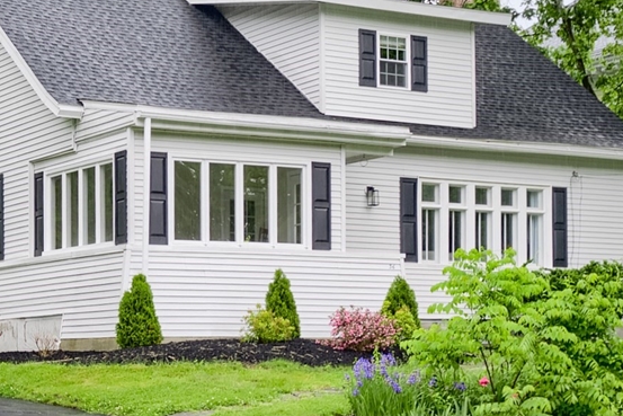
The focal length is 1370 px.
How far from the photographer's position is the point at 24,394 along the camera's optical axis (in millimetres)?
16655

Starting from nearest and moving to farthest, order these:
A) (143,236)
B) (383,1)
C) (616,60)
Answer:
(143,236), (383,1), (616,60)

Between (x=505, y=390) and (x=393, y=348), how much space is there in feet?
25.8

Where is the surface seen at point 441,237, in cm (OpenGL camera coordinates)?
(236, -53, -2512)

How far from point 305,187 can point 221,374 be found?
19.2ft

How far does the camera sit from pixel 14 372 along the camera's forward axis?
18104 millimetres

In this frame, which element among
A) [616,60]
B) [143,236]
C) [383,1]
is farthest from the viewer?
[616,60]

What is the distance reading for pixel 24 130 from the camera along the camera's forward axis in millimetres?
23215

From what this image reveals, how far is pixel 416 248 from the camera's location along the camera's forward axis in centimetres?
2445

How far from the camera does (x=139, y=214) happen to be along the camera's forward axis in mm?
20414

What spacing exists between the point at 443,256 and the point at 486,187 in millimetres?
1635

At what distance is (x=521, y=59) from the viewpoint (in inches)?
1165

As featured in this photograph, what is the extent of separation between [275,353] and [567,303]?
7089 millimetres

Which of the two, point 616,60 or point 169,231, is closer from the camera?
point 169,231

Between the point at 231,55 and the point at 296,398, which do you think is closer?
the point at 296,398

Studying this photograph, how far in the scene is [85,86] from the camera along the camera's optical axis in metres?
21.9

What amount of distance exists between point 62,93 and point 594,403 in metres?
11.6

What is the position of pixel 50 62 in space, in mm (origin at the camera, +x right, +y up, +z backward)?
(-4305, 2393, -22355)

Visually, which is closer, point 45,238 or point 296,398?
point 296,398

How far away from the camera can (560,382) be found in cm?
1233

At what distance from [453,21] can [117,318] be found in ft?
30.6

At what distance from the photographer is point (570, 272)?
21246 millimetres

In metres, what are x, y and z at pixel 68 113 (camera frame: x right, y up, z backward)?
(-3.76, 1.46, -20.98)
